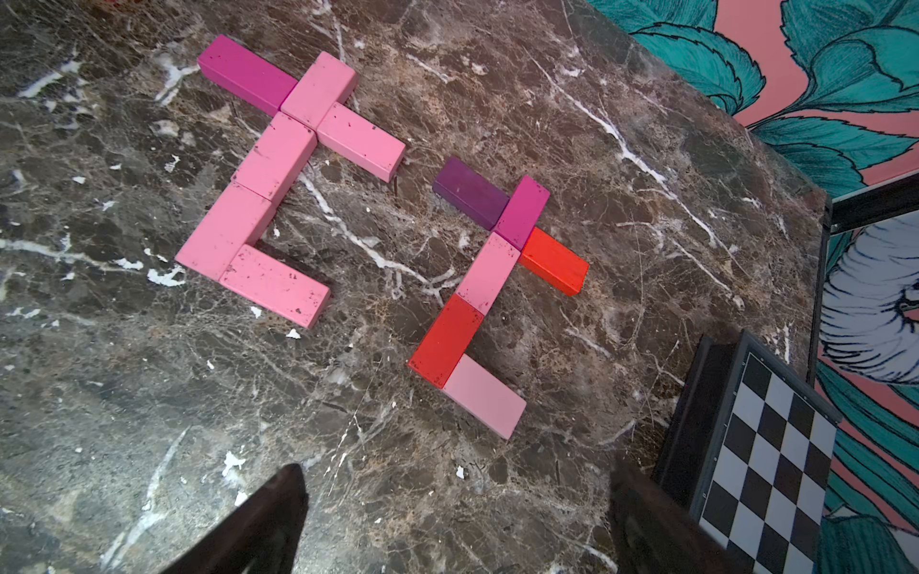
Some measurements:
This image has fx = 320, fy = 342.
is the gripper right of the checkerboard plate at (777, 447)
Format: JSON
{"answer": false}
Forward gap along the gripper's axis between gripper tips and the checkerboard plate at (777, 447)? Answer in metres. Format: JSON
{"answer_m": 0.131}
